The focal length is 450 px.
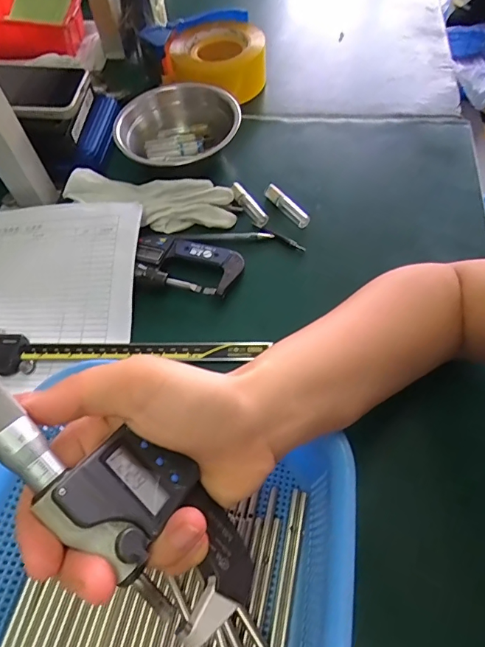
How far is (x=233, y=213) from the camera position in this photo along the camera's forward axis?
443 mm

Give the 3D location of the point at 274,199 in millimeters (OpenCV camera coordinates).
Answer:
(32, -123, 443)

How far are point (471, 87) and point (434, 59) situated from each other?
1.144 metres

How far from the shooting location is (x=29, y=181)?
0.427 meters

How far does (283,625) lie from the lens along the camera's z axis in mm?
268

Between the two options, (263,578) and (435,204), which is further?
(435,204)

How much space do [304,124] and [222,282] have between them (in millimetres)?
233

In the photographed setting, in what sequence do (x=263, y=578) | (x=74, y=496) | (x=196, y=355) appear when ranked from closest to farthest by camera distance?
(x=74, y=496), (x=263, y=578), (x=196, y=355)

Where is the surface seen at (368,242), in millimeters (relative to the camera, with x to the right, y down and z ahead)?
(121, -77, 426)

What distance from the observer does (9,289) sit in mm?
409

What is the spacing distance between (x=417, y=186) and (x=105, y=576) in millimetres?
414

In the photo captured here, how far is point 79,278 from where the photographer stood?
1.315ft

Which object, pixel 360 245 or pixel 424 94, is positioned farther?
pixel 424 94

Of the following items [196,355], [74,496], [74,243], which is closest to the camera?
[74,496]

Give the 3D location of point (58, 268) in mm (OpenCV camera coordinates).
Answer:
(-168, -50, 408)

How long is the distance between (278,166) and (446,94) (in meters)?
0.214

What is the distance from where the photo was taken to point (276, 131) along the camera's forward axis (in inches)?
20.04

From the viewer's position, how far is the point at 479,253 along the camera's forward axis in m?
0.418

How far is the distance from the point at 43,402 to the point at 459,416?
29.7 centimetres

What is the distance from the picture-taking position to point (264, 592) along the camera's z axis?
276 millimetres

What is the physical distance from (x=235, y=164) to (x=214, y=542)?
43.3 centimetres

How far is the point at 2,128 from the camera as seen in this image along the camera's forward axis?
382 mm

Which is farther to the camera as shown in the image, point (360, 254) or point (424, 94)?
point (424, 94)
